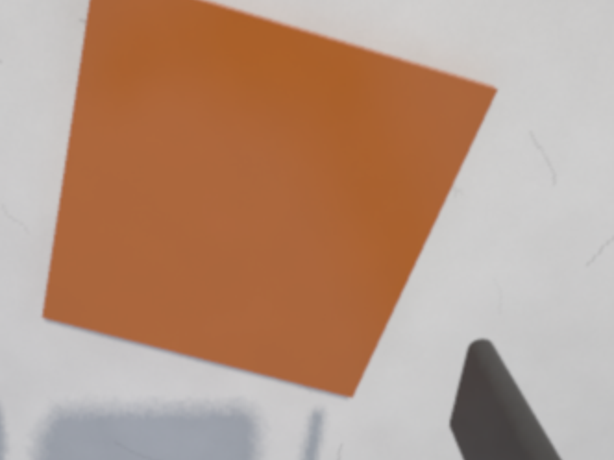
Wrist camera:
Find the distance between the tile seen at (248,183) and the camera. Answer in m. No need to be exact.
Roughly 0.17 metres.

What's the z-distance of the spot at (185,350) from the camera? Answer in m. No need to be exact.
Roughly 0.19 metres.

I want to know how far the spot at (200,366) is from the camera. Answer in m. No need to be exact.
Roughly 0.20 metres.

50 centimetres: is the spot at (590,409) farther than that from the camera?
No.

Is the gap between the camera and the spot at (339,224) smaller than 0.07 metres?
No.

